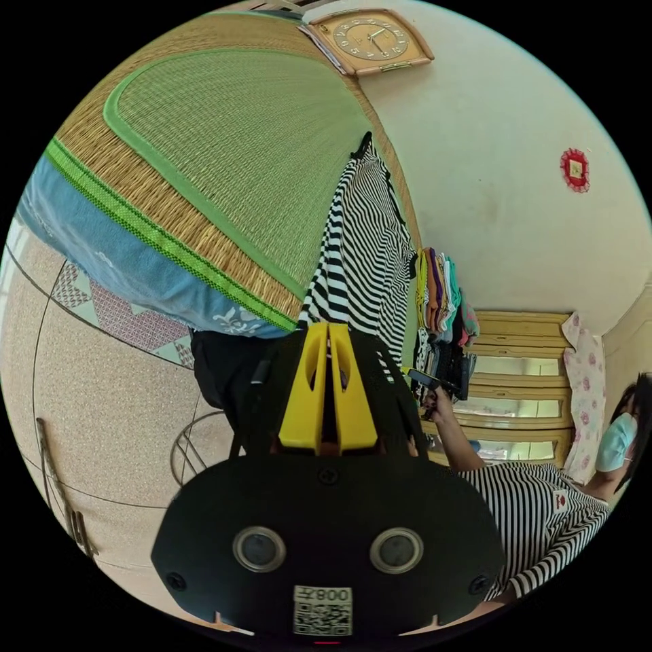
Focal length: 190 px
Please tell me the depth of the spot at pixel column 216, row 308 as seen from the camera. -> 197 millimetres.
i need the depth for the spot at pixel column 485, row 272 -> 1263 millimetres.
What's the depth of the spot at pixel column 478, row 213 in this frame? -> 844 millimetres.
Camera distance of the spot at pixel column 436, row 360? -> 1389 millimetres.
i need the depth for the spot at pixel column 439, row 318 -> 1099 millimetres.
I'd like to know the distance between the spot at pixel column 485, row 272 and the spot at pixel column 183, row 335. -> 2120 millimetres.
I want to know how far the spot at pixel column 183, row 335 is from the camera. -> 650 millimetres.
